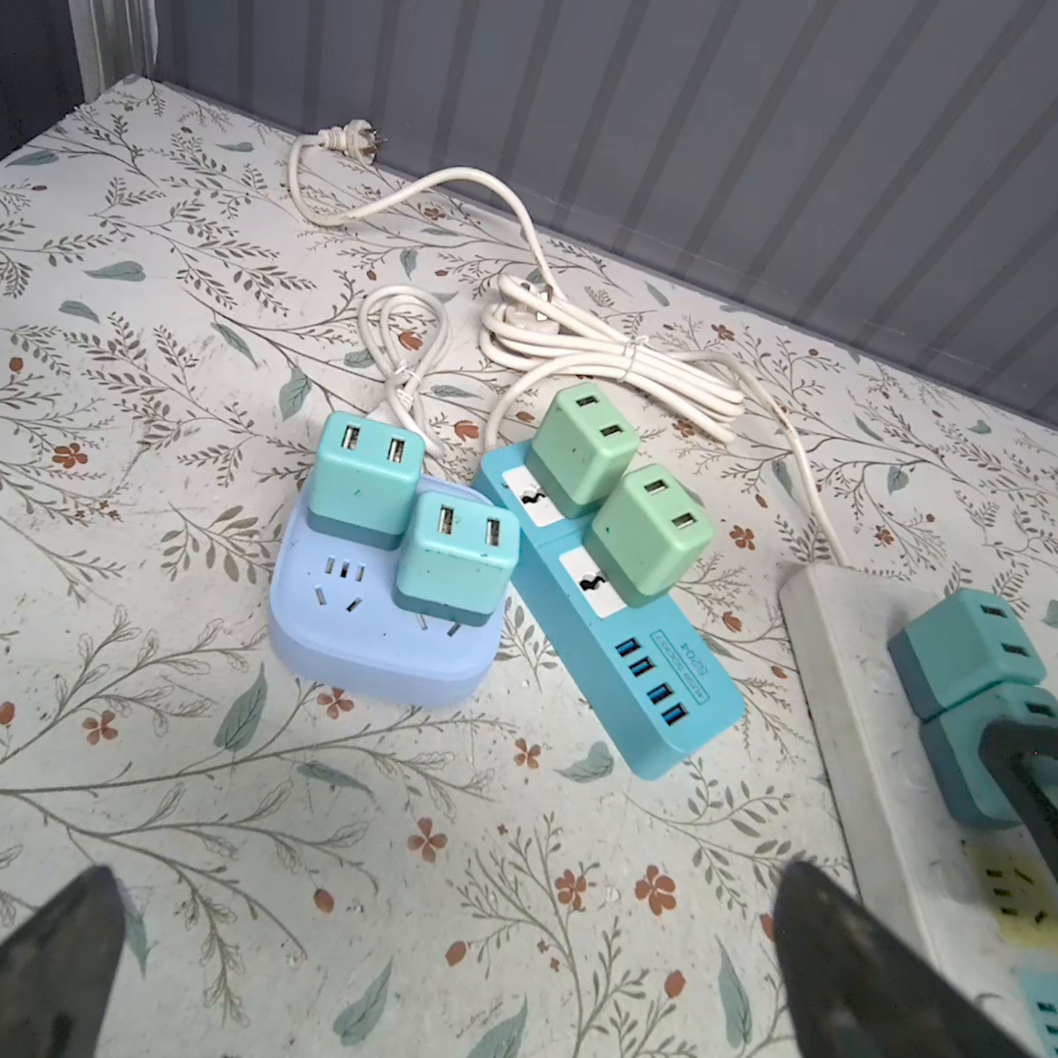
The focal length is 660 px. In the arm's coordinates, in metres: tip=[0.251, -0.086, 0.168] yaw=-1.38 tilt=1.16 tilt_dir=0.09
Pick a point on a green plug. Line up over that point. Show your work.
Green plug: at (586, 441)
Where the gripper would land: (324, 1015)
Offset right in the picture: about 0.087 m
Offset up in the picture: about 0.190 m
Picture right, in the arm's axes = (cos(yaw), sin(yaw)) = (cos(-1.38), sin(-1.38)) = (0.190, -0.982)
Picture up, in the arm's axes = (-sin(yaw), cos(yaw)) = (0.982, 0.190)
Move = offset right * picture right + offset up * picture up = 0.087 * (0.190, -0.982) + 0.190 * (0.982, 0.190) = (0.203, -0.049) m
Target = tip + move = (0.251, -0.086) + (0.203, -0.049) = (0.454, -0.135) m
Length of the move = sqrt(0.203^2 + (-0.049)^2) = 0.209 m
Lined up before the move (within 0.02 m)? 0.209 >= 0.02, so no
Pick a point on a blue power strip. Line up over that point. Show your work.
Blue power strip: at (652, 678)
Where the gripper would land: (324, 1015)
Offset right in the picture: about 0.123 m
Offset up in the picture: about 0.110 m
Picture right, in the arm's axes = (cos(yaw), sin(yaw)) = (cos(-1.38), sin(-1.38)) = (0.190, -0.982)
Picture up, in the arm's axes = (-sin(yaw), cos(yaw)) = (0.982, 0.190)
Move = offset right * picture right + offset up * picture up = 0.123 * (0.190, -0.982) + 0.110 * (0.982, 0.190) = (0.131, -0.100) m
Target = tip + move = (0.251, -0.086) + (0.131, -0.100) = (0.382, -0.186) m
Length of the move = sqrt(0.131^2 + (-0.100)^2) = 0.165 m
Lined up before the move (within 0.02 m)? 0.165 >= 0.02, so no
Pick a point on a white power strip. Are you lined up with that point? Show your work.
White power strip: at (959, 886)
Where the gripper would land: (324, 1015)
Offset right in the picture: about 0.242 m
Offset up in the picture: about 0.040 m
Picture right, in the arm's axes = (cos(yaw), sin(yaw)) = (cos(-1.38), sin(-1.38)) = (0.190, -0.982)
Picture up, in the arm's axes = (-sin(yaw), cos(yaw)) = (0.982, 0.190)
Move = offset right * picture right + offset up * picture up = 0.242 * (0.190, -0.982) + 0.040 * (0.982, 0.190) = (0.085, -0.230) m
Target = tip + move = (0.251, -0.086) + (0.085, -0.230) = (0.336, -0.316) m
Length of the move = sqrt(0.085^2 + (-0.230)^2) = 0.245 m
Lined up (within 0.02 m)? 0.245 >= 0.02, so no
